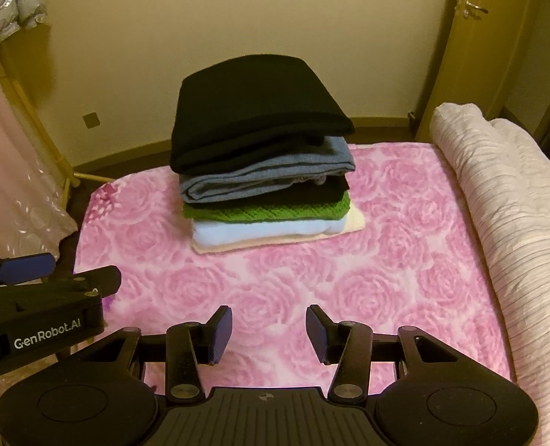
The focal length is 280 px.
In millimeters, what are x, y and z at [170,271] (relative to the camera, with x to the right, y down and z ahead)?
(-192, 87, 478)

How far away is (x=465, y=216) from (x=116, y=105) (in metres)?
1.563

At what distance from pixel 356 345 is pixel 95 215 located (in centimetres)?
63.3

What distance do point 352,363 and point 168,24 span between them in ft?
4.521

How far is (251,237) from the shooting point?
0.466 meters

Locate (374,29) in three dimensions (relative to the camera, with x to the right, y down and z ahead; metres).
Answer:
(0.523, -1.026, 1.128)

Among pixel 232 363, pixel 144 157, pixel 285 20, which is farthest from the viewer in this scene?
pixel 144 157

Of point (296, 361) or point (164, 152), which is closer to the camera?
point (296, 361)

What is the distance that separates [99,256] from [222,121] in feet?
1.263

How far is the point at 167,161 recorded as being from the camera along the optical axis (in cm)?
146.4

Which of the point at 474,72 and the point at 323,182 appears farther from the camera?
the point at 474,72

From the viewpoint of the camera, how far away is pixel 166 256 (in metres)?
0.493

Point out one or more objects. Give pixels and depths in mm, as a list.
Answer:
- black garment (252, 103): 333 mm
- pink rose-patterned blanket (267, 285): 481 mm
- rolled white ribbed quilt (497, 196): 474 mm

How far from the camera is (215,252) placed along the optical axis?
506 mm

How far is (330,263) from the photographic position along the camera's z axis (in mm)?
512

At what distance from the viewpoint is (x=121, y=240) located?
50.4 centimetres

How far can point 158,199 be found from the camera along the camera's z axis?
563 millimetres

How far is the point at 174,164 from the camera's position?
0.312 meters
